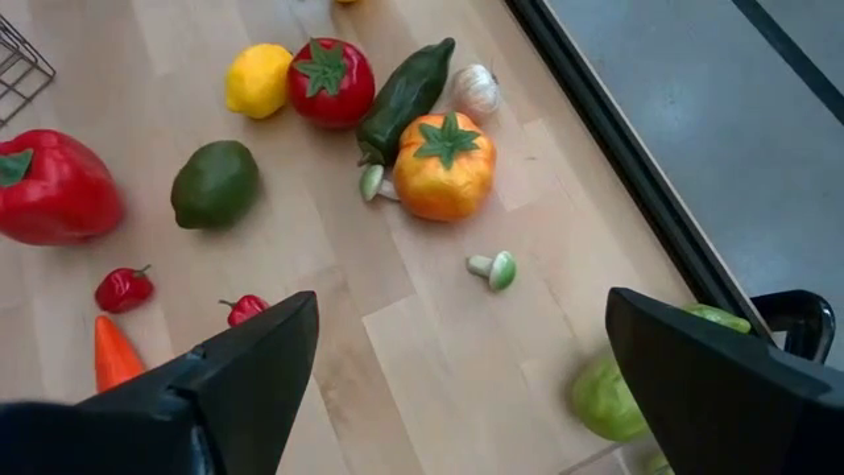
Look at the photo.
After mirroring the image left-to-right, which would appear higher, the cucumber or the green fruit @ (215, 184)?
The cucumber
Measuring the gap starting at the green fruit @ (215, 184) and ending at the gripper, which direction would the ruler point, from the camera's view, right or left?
Right
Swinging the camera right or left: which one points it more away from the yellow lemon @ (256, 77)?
Right
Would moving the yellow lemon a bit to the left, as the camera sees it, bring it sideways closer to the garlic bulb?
No
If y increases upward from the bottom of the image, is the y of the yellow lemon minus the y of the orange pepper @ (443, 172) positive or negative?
Positive
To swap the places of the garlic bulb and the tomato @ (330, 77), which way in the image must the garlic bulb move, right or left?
Left
